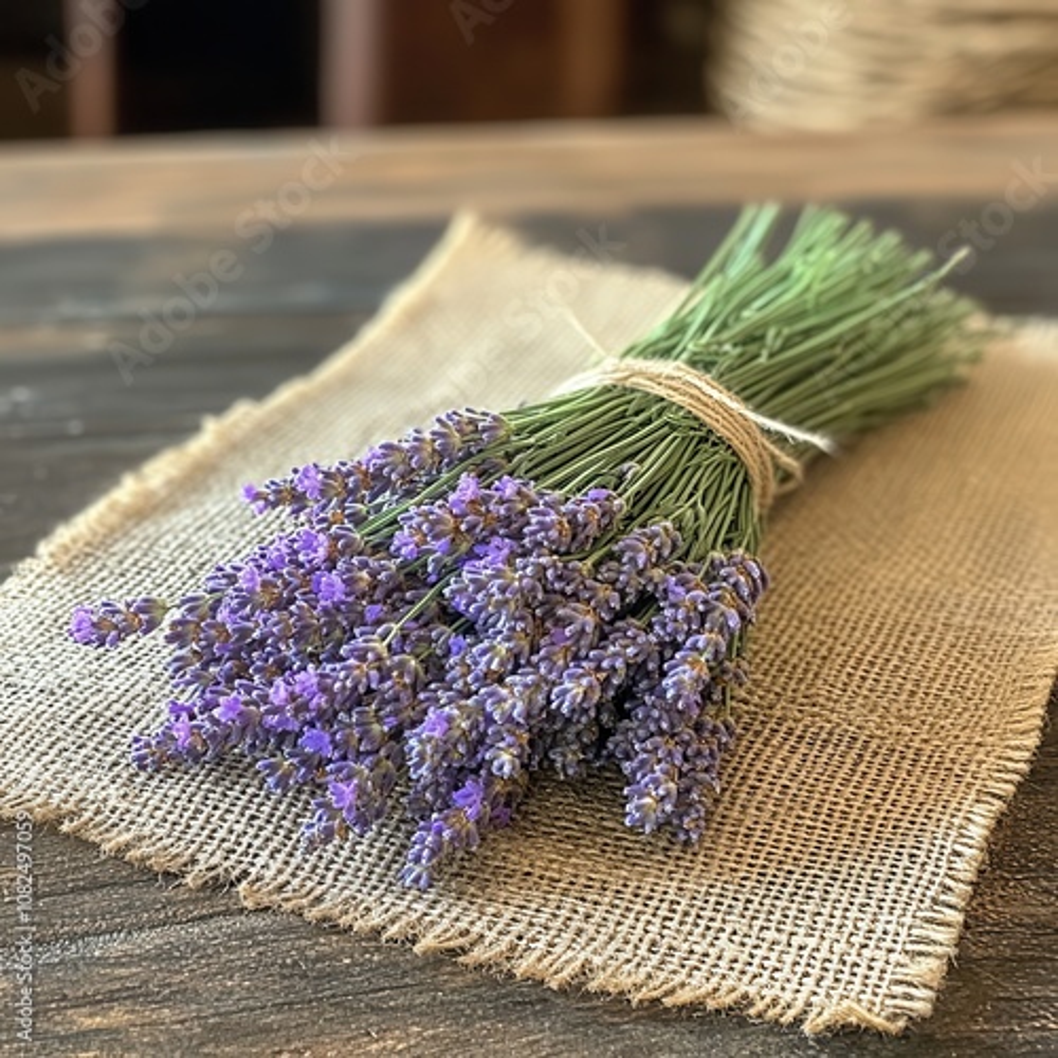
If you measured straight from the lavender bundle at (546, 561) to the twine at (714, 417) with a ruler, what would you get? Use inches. They're about 4.1 inches apart.
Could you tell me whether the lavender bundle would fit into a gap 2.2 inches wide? nope
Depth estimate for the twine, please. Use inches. Approximately 27.1 inches.
